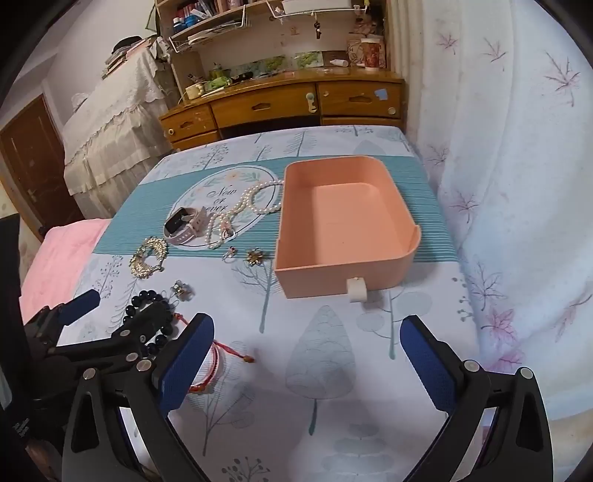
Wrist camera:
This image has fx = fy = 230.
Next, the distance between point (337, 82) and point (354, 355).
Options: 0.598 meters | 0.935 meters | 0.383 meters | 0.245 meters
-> 0.935 meters
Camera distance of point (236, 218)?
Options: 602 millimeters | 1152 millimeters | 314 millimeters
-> 314 millimeters
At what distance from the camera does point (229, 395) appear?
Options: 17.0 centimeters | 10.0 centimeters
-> 17.0 centimeters
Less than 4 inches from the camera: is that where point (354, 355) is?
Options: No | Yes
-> No
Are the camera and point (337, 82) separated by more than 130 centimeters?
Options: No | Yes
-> No
